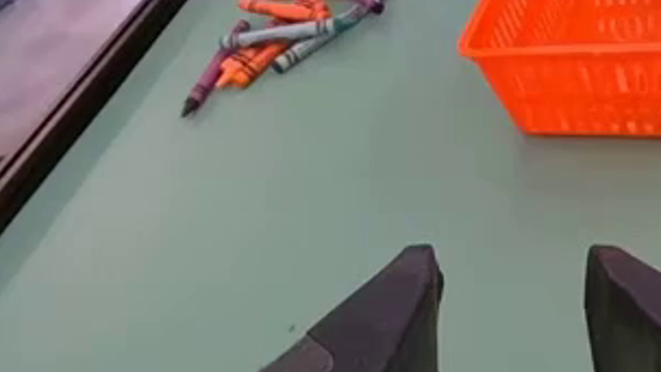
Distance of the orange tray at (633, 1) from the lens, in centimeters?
About 35.0 centimeters.
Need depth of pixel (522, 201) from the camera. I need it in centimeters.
About 28.8 centimeters.
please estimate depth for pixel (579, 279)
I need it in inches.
About 9.8 inches.
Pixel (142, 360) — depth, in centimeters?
About 31.6 centimeters.
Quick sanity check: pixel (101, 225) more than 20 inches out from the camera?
Nope.
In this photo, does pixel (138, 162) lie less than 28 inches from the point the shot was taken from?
Yep.
